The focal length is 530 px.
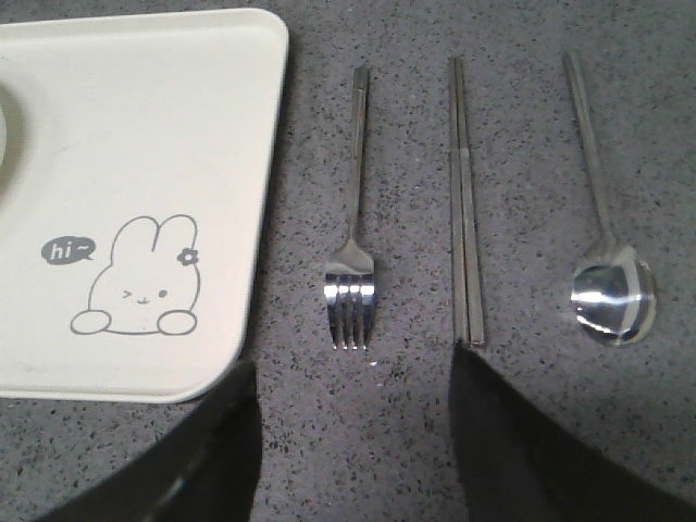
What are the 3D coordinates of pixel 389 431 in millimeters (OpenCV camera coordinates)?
(20, 80, 236)

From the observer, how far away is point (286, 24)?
1.231 feet

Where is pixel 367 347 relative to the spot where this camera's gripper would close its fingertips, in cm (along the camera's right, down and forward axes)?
(0.8, 1.5, 13.9)

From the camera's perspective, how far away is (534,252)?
0.27m

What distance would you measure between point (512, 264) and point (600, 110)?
0.11 m

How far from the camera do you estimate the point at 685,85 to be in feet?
1.01

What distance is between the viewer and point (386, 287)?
27.0 cm

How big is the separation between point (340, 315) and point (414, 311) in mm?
36

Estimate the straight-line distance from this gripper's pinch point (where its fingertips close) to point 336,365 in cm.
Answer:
13.9

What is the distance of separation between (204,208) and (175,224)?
18mm

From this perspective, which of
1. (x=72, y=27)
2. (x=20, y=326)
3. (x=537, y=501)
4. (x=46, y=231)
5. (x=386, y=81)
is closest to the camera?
(x=537, y=501)

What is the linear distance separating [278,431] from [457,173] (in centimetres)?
16.2

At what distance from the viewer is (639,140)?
0.29m

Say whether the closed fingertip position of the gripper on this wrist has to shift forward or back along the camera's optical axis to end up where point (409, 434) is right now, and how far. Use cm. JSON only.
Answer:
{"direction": "forward", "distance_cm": 11.8}

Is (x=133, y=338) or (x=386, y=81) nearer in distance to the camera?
(x=133, y=338)

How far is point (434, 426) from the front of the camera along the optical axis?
0.23 meters

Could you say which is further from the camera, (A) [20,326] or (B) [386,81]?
(B) [386,81]

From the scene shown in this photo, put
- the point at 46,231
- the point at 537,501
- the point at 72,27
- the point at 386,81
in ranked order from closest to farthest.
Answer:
the point at 537,501
the point at 46,231
the point at 386,81
the point at 72,27

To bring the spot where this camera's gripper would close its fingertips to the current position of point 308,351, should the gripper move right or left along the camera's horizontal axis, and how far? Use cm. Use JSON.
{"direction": "left", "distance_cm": 2.0}

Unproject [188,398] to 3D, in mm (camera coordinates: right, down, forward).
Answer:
(-70, 68, 242)

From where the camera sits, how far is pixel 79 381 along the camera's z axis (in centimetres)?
26.3

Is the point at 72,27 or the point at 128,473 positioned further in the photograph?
the point at 72,27

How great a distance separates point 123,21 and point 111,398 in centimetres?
26.8

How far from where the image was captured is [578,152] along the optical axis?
0.29 meters

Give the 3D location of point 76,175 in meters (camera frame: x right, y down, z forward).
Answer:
(-0.163, -0.044, 0.328)

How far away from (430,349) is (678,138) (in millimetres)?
180

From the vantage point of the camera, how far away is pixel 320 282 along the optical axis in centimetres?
27.5
